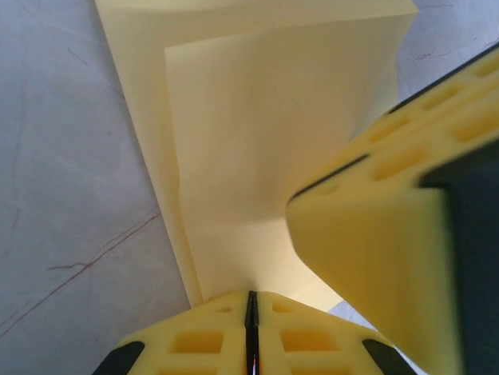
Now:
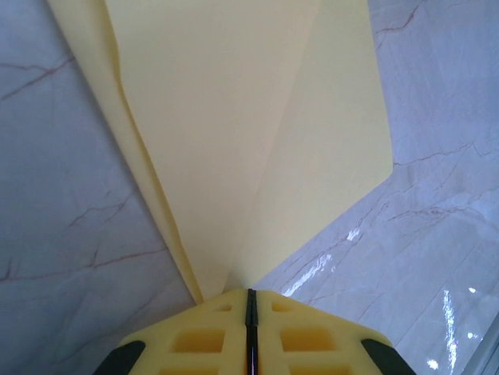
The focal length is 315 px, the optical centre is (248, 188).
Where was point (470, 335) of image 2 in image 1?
out of view
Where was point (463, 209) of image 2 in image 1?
hidden
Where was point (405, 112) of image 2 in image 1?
hidden
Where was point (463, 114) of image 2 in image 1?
hidden
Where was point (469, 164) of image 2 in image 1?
hidden
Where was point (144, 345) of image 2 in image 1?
on the gripper
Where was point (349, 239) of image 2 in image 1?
hidden
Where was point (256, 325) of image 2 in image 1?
on the gripper
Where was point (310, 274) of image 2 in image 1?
out of view
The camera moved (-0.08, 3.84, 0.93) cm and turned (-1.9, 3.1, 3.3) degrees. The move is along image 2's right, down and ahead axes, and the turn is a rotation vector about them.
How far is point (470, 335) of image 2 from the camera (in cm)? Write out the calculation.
In image 1: out of view, so can't triangulate
Estimated depth ~ 22.0 cm
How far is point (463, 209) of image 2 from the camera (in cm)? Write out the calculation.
In image 1: hidden, so can't triangulate
Estimated depth ~ 17.8 cm
